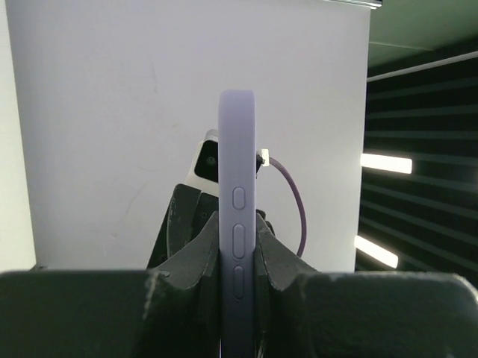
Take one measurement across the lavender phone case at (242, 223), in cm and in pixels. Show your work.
Physical size ~ 1.1 cm
Edges: (219, 223), (255, 223)
Size in the image = 255 - 219 = 36 px
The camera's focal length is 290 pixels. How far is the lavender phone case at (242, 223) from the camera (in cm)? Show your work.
Depth = focal length * physical size / size in the image = 290 * 1.1 / 36 = 8.9 cm
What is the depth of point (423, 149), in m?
2.363
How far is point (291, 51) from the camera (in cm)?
80.3
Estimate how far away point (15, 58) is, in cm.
63.5
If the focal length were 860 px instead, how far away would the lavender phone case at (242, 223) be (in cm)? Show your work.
Depth = focal length * physical size / size in the image = 860 * 1.1 / 36 = 26.3 cm
